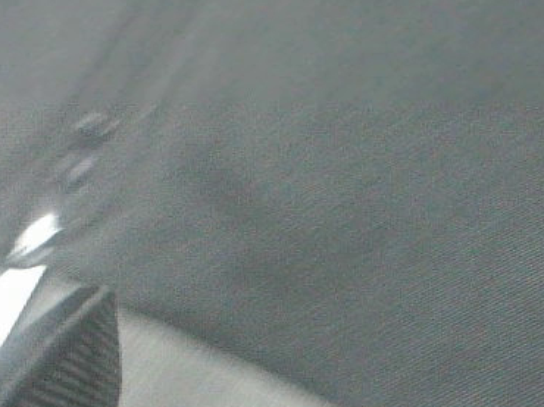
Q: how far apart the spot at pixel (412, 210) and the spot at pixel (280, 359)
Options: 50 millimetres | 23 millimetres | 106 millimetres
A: 106 millimetres
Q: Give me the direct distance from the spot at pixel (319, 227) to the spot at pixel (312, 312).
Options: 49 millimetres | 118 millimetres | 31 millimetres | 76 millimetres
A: 49 millimetres
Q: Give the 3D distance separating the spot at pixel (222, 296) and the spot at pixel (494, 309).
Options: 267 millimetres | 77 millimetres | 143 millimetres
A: 143 millimetres
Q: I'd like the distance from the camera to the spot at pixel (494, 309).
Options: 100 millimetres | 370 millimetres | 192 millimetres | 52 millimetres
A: 370 millimetres
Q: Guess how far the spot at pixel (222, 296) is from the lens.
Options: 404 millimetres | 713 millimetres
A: 404 millimetres
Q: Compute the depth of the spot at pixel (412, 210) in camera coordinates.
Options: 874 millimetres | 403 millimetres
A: 403 millimetres
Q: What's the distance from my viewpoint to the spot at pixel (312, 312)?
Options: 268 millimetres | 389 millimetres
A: 389 millimetres
